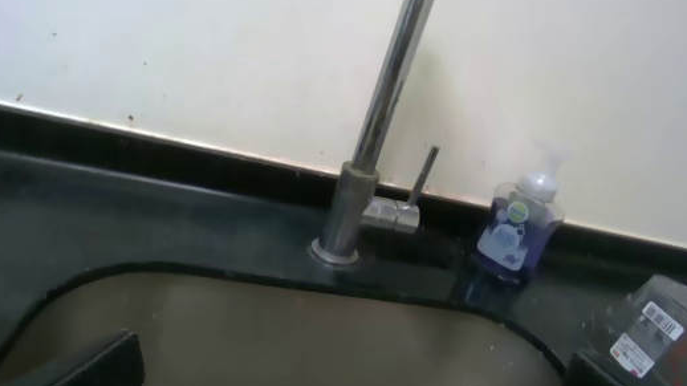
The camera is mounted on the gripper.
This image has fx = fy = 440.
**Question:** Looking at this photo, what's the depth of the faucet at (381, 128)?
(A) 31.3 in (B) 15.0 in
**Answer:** (B) 15.0 in

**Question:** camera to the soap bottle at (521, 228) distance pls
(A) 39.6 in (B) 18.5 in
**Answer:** (B) 18.5 in

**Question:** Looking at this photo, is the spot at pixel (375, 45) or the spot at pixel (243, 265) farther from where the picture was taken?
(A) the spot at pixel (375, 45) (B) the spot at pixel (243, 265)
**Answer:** (A) the spot at pixel (375, 45)

